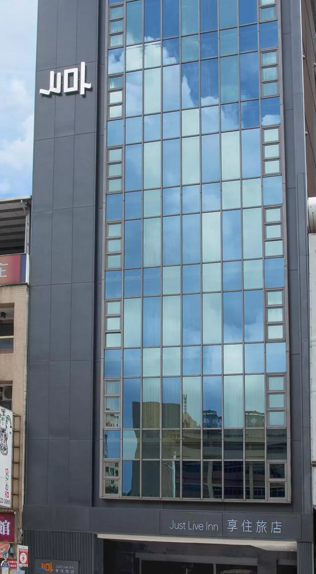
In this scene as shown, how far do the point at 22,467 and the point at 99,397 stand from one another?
4.58 m

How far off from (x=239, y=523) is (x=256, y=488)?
1.47 metres

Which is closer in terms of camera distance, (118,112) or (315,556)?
(315,556)

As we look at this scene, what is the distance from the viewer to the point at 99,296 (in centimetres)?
3647

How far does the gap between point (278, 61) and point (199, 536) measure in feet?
66.2

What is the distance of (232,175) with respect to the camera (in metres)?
35.5

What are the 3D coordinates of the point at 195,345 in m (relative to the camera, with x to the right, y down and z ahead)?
(1.57, 2.45, 34.45)

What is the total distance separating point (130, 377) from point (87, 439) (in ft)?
10.5

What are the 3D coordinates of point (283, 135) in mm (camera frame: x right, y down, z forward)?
(5333, -6429, 34896)

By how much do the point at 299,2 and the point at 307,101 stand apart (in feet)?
14.7

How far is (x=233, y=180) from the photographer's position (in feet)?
116

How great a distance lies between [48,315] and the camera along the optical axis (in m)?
36.9

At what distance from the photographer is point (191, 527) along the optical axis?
1298 inches

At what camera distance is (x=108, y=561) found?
35550 mm

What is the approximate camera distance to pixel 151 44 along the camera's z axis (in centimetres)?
3788

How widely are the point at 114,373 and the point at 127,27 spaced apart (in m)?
16.2

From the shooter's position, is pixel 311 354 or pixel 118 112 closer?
pixel 311 354

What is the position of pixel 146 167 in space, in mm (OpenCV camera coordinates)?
(-517, -5377, 36911)

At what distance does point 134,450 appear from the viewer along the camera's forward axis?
34.5 meters

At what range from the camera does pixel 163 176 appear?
36.6 metres
